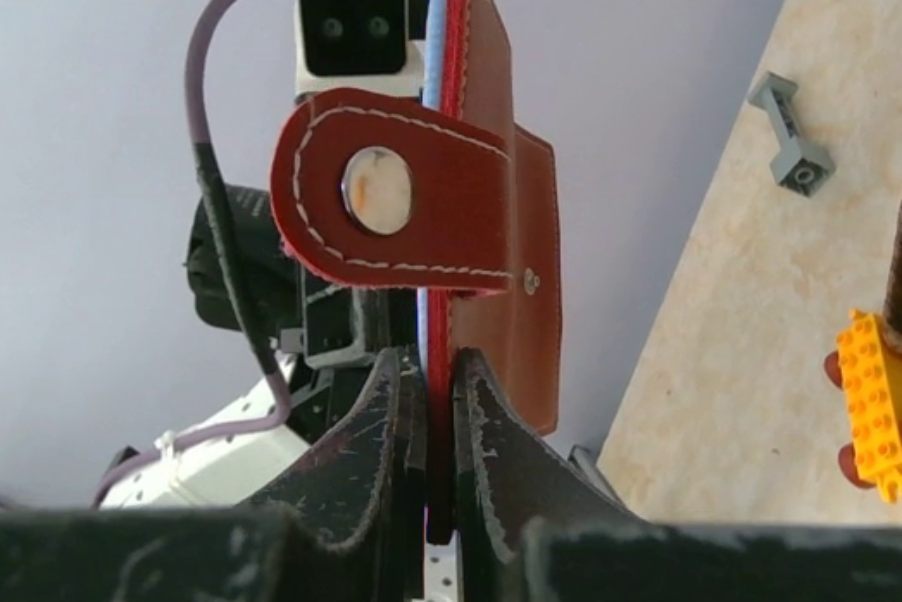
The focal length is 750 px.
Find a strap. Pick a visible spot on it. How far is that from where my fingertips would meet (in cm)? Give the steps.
Where the fingertips would meet: pixel (440, 362), depth ≈ 14.9 cm
Strap: pixel (376, 194), depth ≈ 10.8 cm
Forward = object depth − fingertip depth = 10.8 − 14.9 = -4.1 cm
Right of the fingertips ≈ -0.8 cm
Down from the fingertips ≈ -3.0 cm
Straight-line distance = √(forward² + right² + down²) = √((-4.1)² + (-0.8)² + (-3.0)²) = 5.1 cm
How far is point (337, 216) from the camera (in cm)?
10.3
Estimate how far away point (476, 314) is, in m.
0.14
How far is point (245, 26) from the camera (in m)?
0.74
